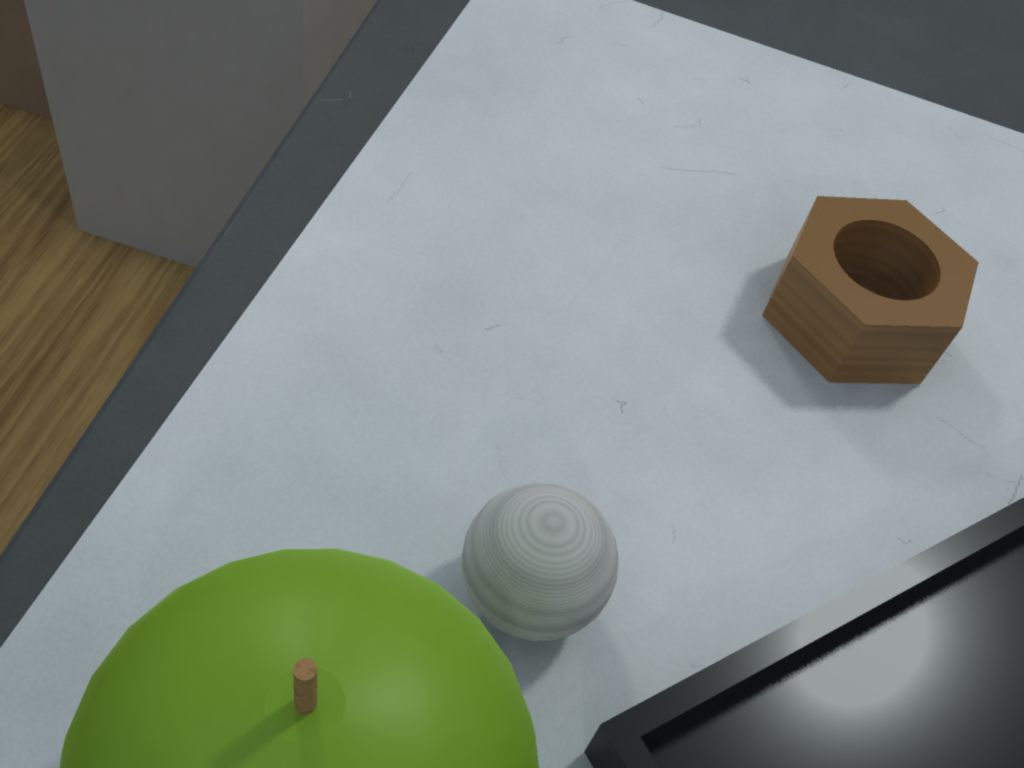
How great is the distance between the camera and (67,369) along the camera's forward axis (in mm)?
1321

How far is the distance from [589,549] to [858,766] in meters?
0.061

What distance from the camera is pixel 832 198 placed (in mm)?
248

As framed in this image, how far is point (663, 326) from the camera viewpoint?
0.800 ft

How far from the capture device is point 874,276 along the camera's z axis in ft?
0.845

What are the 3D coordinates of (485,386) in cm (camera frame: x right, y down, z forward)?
(-0.6, 0.1, 22.6)

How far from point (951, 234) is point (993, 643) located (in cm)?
11.7

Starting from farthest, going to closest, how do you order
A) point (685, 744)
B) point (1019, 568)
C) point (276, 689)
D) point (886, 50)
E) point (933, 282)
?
point (886, 50)
point (933, 282)
point (1019, 568)
point (685, 744)
point (276, 689)

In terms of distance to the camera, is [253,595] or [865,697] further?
[865,697]

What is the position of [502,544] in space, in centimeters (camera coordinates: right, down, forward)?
(-0.2, 2.6, 17.7)

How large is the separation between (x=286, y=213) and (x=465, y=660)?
0.146 metres

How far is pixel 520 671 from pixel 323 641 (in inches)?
2.72

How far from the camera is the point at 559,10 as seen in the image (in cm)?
31.3

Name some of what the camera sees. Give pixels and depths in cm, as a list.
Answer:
- nut (884,265): 25.4 cm

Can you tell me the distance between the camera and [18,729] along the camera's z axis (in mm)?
171

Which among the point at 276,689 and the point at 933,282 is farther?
the point at 933,282

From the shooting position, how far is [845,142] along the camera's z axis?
295 mm

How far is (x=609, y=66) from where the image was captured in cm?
30.0
